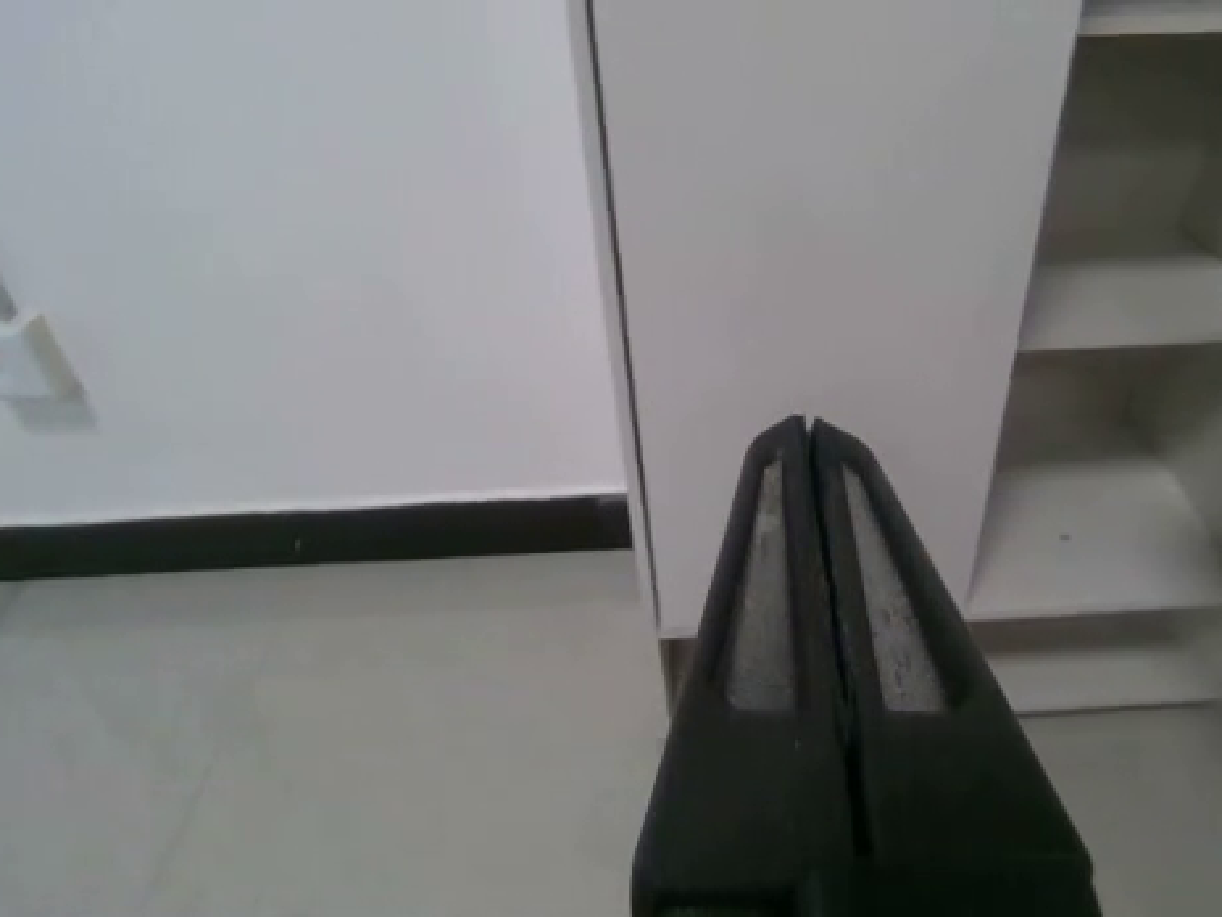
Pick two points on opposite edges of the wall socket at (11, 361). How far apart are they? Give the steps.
Actual size ≈ 6.4 cm
Opposite edges: (4, 323), (18, 398)
Apparent size = √((18 − 4)² + (398 − 323)²) = 76 px
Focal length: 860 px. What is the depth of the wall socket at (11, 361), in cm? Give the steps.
Distance = focal length × actual size / apparent size = 860 × 6.4 / 76 = 72.4 cm
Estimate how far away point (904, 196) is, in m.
0.431
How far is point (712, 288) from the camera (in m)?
0.452
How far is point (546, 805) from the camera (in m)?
0.656
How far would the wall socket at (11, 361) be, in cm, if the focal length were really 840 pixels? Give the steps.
Distance = focal length × actual size / apparent size = 840 × 6.4 / 76 = 70.7 cm
